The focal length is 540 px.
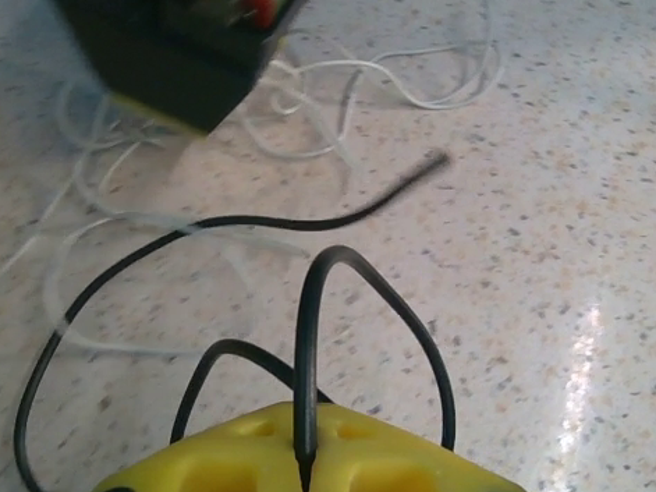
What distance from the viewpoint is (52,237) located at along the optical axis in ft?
0.63

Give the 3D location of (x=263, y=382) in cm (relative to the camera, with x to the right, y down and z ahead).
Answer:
(-2.1, 4.4, 17.6)

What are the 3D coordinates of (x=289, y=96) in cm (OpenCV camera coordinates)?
(-1.6, -6.1, 21.9)

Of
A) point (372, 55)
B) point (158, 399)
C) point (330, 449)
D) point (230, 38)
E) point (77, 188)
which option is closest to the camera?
point (330, 449)

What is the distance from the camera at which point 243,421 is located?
0.08 m

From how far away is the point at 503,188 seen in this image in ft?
0.68

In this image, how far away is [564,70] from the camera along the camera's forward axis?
0.753ft

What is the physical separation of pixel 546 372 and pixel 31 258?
0.18 m

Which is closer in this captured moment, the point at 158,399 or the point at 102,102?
the point at 158,399

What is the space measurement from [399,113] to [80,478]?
0.17 meters

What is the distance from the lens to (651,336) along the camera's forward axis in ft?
0.62

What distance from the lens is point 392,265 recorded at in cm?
19.4

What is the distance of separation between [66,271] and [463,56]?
0.18m

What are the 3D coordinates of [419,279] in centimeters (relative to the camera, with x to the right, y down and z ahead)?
(3.2, 1.2, 19.2)

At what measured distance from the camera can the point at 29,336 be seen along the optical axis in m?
0.18

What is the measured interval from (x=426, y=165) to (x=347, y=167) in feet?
0.10

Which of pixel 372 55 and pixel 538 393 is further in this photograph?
pixel 372 55

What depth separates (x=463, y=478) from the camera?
68mm

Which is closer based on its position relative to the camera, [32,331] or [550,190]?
[32,331]

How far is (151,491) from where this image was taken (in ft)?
0.21

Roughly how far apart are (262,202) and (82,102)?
0.286 ft

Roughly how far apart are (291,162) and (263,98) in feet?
0.10

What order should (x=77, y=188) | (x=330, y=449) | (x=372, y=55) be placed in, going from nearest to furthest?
(x=330, y=449) < (x=77, y=188) < (x=372, y=55)
